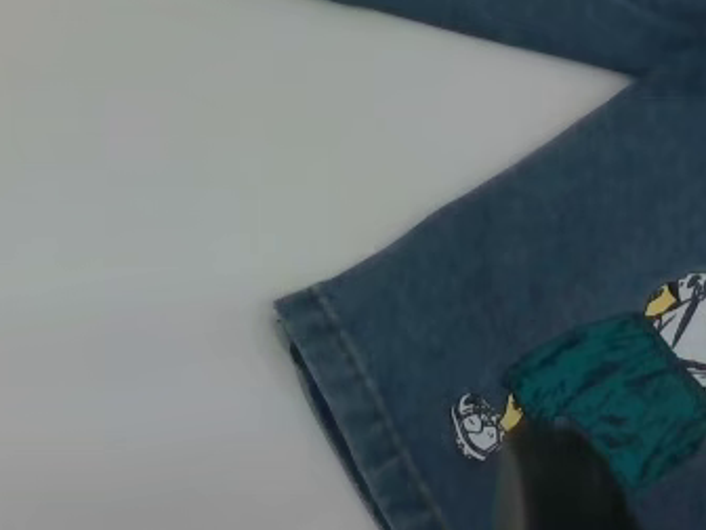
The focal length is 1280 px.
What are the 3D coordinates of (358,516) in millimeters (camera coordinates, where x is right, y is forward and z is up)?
(2, 454, -88)

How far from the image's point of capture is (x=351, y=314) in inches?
19.45

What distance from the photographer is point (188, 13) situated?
1.899 feet

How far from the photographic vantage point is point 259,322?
0.493 m

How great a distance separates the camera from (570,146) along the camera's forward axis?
55.1 centimetres

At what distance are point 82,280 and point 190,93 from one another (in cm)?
10.5

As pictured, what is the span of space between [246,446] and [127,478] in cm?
4.4

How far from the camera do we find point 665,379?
48.8cm

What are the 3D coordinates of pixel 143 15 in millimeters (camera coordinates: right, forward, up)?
(-94, 575, 113)

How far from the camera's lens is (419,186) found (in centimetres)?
53.7

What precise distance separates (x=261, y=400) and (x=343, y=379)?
31mm

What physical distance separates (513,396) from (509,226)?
0.076 metres

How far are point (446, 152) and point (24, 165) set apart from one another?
0.177m

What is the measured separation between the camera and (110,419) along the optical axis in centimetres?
46.4

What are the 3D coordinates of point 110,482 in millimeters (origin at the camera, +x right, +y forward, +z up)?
(-85, 451, -77)

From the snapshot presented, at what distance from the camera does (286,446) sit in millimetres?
465

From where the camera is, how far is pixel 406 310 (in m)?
0.498

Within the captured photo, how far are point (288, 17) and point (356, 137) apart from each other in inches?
2.95
